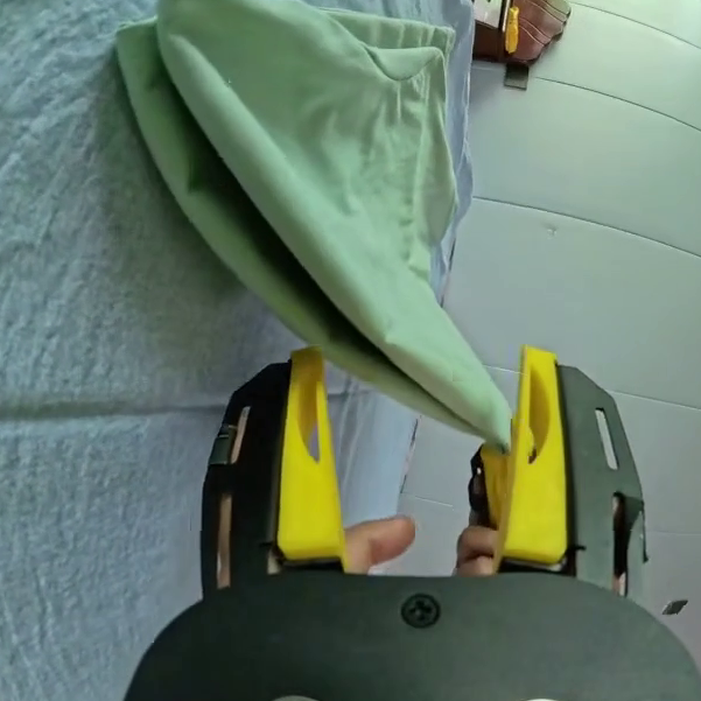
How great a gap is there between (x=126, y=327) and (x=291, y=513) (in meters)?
0.078

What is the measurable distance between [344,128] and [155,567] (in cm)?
22.5

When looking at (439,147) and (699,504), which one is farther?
(699,504)

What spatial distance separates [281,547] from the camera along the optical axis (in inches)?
2.53

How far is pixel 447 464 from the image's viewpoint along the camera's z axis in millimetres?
1183

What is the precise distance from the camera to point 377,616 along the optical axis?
4.4 centimetres

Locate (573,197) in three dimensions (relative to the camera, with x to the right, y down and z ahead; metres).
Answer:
(0.759, -0.555, 0.908)

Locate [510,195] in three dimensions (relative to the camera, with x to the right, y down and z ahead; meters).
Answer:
(0.542, -0.558, 0.993)

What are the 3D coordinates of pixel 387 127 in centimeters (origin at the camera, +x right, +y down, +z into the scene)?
(2.0, -16.4, 21.1)

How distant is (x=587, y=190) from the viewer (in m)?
0.884

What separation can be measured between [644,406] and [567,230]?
2.376ft

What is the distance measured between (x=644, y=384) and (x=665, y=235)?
57.5 cm

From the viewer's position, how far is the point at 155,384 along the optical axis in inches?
4.37

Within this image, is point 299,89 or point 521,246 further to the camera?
point 521,246

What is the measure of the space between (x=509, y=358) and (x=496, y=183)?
2.087ft

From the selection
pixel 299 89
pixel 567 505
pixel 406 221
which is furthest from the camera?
pixel 406 221

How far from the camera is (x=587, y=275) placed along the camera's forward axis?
0.923 meters

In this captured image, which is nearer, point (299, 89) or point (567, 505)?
point (567, 505)

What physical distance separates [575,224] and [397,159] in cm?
103.4

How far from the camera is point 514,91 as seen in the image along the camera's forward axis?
36.46 inches

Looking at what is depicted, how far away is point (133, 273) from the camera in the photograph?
94 mm

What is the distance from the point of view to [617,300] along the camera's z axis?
0.889m

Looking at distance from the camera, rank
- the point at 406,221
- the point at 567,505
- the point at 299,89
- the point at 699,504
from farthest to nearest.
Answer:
1. the point at 699,504
2. the point at 406,221
3. the point at 299,89
4. the point at 567,505
